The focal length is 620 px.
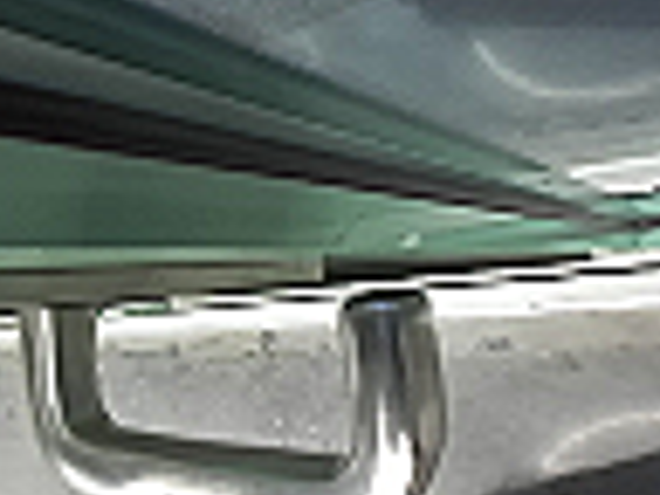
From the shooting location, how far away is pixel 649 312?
3.527ft

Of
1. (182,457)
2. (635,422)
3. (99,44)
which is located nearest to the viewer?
(99,44)

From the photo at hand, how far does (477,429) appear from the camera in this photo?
1.237 meters

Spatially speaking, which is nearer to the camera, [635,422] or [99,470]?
[99,470]

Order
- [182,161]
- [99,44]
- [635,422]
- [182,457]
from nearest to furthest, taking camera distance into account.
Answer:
1. [99,44]
2. [182,161]
3. [182,457]
4. [635,422]

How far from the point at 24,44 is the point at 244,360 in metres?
1.534

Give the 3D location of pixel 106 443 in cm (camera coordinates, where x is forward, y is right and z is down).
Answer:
(17.7, -6.5, 5.7)

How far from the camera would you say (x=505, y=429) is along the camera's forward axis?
120.9 cm

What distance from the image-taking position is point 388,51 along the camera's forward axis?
115 mm

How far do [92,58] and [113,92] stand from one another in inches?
0.43

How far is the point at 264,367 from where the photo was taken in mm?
1529

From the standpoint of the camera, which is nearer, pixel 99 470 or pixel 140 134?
pixel 140 134

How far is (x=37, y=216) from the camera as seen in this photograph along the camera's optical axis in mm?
118

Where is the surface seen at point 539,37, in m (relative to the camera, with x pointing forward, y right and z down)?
(0.124, 0.041, -0.041)

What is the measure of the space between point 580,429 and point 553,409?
54 mm

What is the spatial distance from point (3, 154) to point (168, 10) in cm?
3.2

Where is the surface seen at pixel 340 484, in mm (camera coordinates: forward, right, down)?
(137, 2, 52)

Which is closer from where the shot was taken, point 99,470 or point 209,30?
point 209,30

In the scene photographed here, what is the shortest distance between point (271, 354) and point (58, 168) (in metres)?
1.451

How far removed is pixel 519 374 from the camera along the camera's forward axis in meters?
1.195

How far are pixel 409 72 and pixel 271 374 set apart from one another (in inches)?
56.87

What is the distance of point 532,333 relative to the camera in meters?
1.181

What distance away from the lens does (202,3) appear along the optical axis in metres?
0.088
